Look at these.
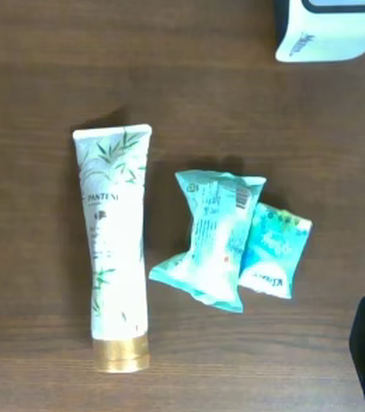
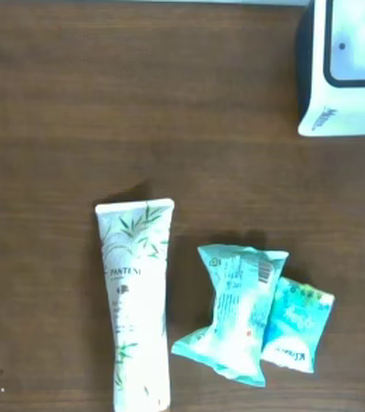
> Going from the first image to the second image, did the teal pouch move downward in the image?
yes
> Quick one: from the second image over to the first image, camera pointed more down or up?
down
